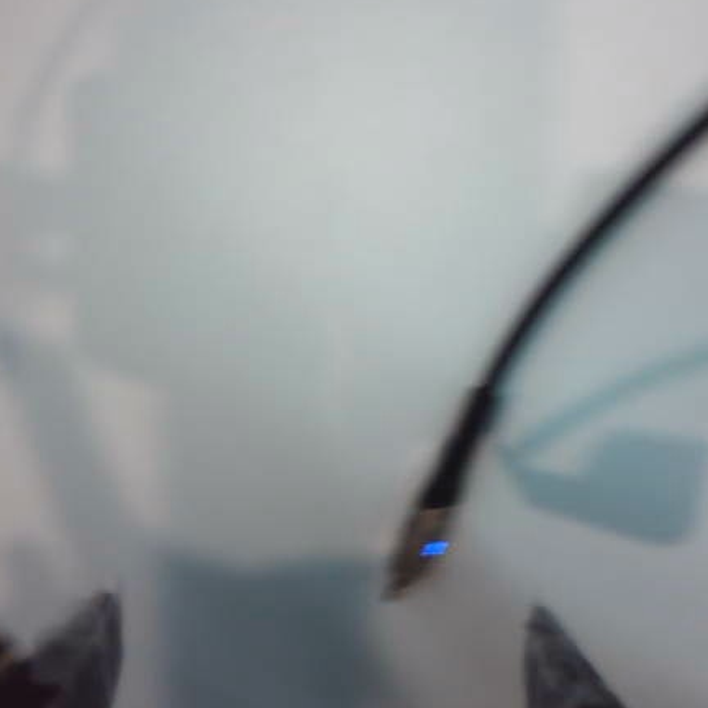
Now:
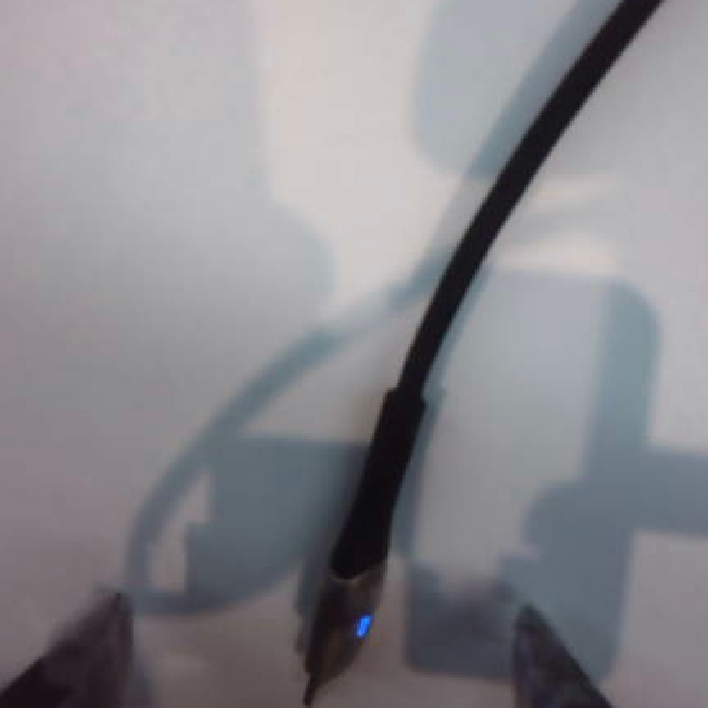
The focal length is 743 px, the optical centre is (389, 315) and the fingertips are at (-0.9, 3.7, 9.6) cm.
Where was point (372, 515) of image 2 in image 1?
[448, 474]
